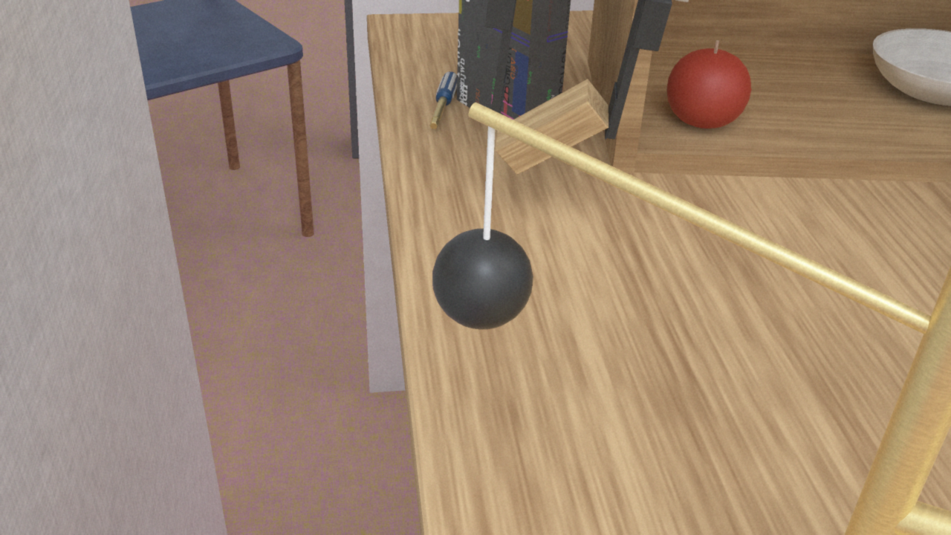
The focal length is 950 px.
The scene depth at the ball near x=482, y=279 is 14 in.
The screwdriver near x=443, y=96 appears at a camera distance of 32 in.
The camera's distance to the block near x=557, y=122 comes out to 24 in.
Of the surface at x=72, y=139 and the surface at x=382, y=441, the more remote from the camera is the surface at x=382, y=441.
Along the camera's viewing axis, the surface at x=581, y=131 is 24 in out.
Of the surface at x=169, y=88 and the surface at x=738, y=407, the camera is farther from the surface at x=169, y=88.
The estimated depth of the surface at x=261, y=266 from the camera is 83 in.
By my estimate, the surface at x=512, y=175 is 29 in from the camera.
